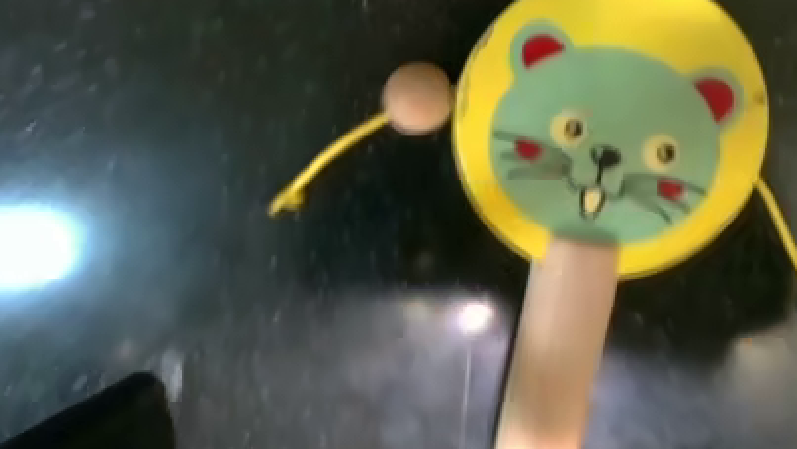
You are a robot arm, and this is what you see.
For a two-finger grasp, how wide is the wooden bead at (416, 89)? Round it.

1 centimeter

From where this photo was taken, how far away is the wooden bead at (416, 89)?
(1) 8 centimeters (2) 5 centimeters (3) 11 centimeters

(3)

